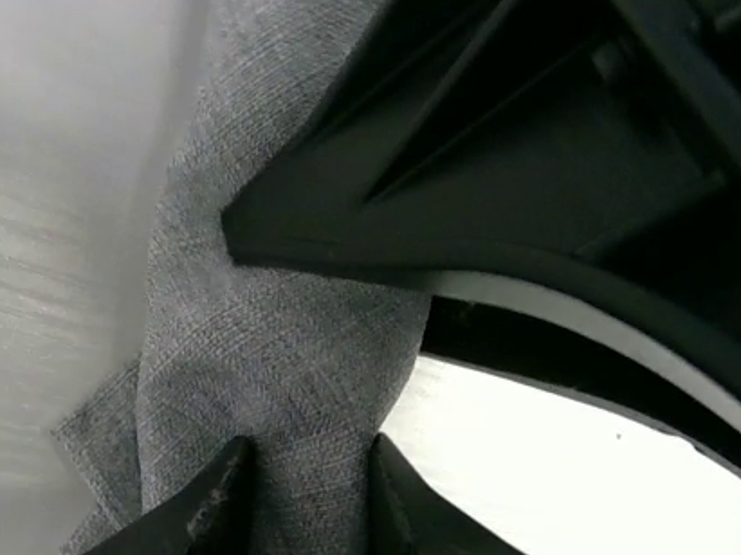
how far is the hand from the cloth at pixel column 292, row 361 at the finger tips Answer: Approx. 0.9 inches
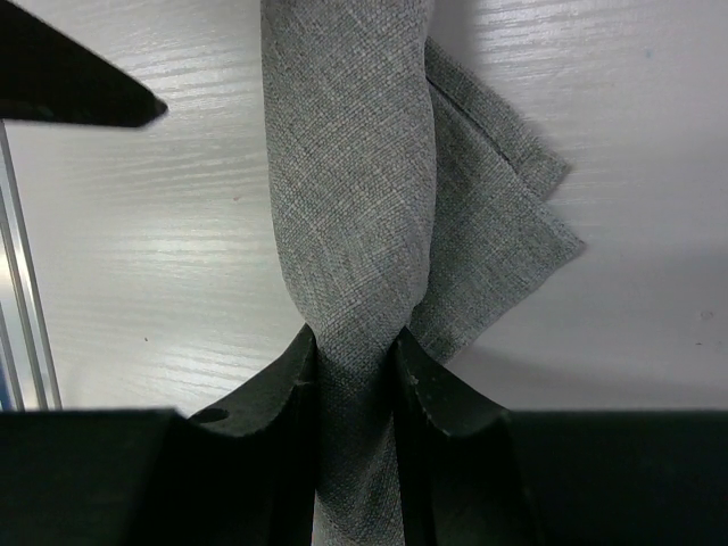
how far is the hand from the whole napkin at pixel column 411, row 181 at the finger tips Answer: Approx. 2.4 inches
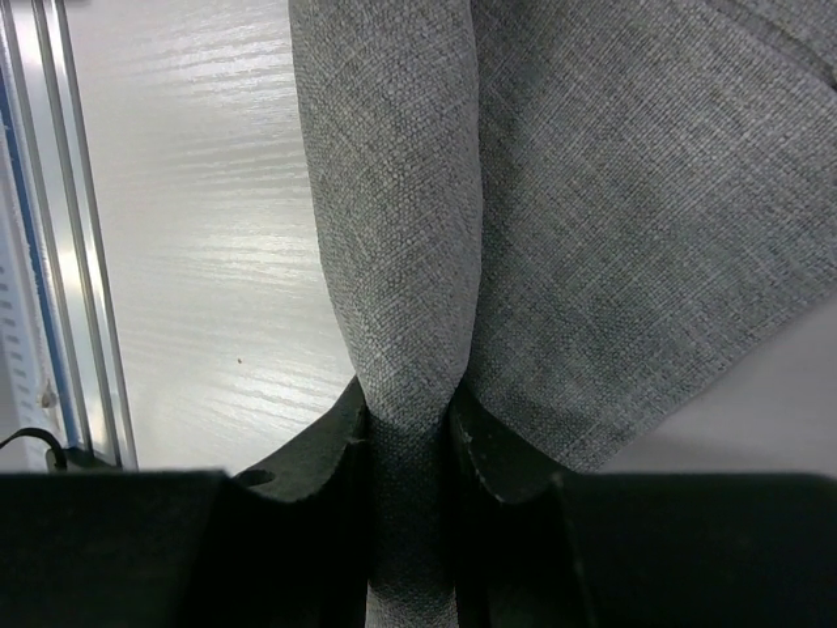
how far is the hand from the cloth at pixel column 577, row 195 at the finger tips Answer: Approx. 2.7 inches
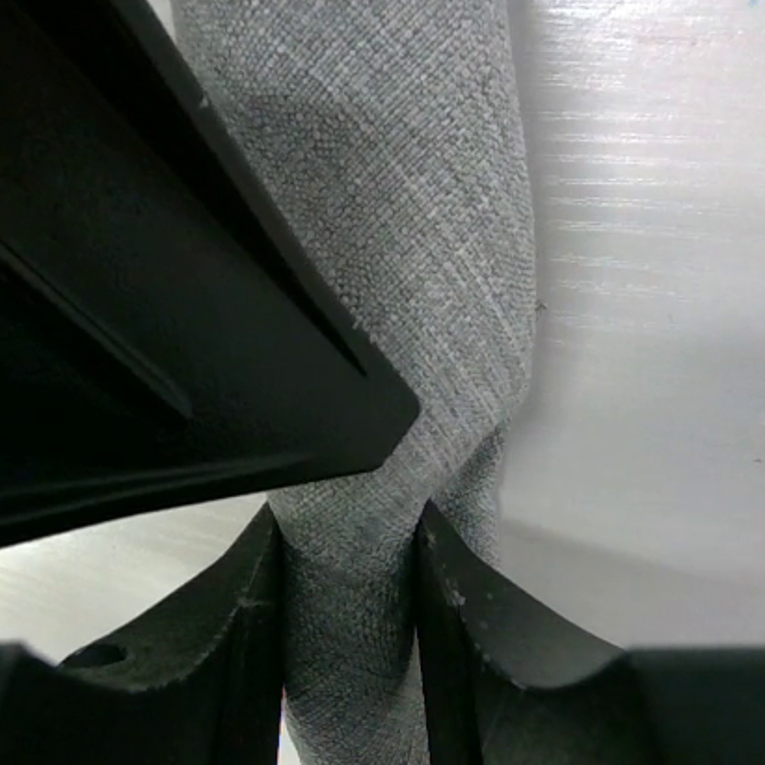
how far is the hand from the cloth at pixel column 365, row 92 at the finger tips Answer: Approx. 3.2 inches
